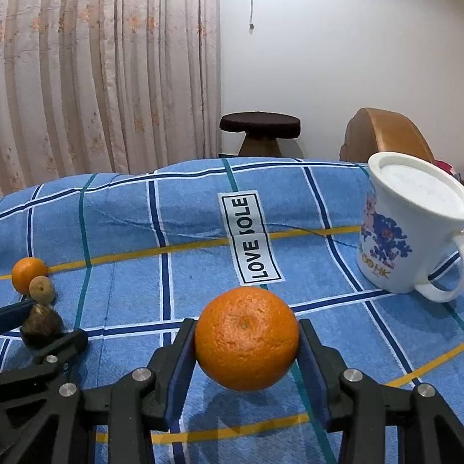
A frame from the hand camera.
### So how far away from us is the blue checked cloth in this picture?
19.1 cm

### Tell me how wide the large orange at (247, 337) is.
4.4 cm

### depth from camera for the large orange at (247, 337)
9.5 cm

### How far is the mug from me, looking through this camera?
13.6 cm

